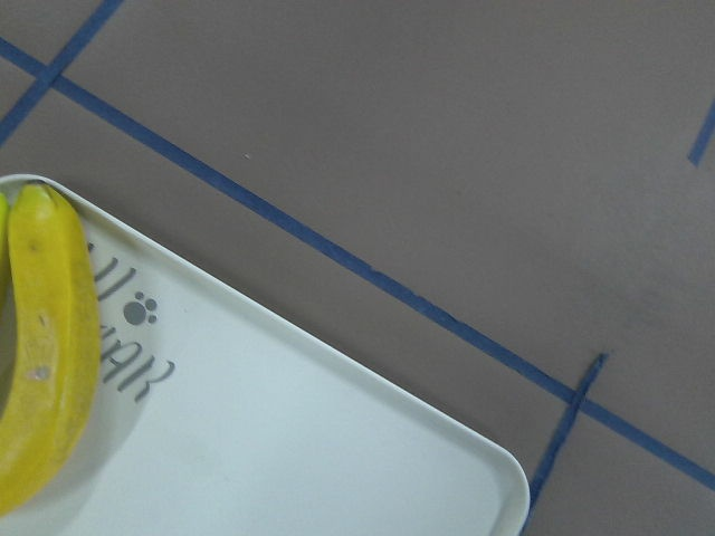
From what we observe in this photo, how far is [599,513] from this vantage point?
13.49 inches

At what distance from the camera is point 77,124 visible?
31.8cm

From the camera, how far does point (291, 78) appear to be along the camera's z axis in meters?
0.346

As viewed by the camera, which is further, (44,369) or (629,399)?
(629,399)

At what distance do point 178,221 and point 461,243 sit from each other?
18.4 cm

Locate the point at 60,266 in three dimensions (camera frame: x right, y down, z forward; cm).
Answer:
(-15.6, -0.2, 27.3)

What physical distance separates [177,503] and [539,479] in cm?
22.5

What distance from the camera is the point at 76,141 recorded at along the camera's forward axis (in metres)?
0.316

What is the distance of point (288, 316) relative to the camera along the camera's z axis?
0.324 m

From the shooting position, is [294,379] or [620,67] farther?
[620,67]

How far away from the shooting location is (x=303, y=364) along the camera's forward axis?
32.0cm

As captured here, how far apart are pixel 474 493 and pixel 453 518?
0.020m

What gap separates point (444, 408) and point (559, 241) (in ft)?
0.464

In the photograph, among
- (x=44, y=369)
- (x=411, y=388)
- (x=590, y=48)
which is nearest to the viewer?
(x=44, y=369)

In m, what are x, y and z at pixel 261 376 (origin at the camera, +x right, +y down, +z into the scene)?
(-0.058, 0.064, 0.315)

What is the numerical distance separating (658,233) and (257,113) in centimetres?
29.7

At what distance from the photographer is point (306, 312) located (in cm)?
32.6

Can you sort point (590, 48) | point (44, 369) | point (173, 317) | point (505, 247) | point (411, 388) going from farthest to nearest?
point (590, 48)
point (505, 247)
point (411, 388)
point (173, 317)
point (44, 369)

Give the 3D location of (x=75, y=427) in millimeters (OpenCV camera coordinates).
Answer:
(-148, 82, 272)

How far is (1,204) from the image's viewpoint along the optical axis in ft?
0.921

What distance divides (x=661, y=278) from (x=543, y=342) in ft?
0.347

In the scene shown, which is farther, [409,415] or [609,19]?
[609,19]

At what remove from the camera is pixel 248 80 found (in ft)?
1.116
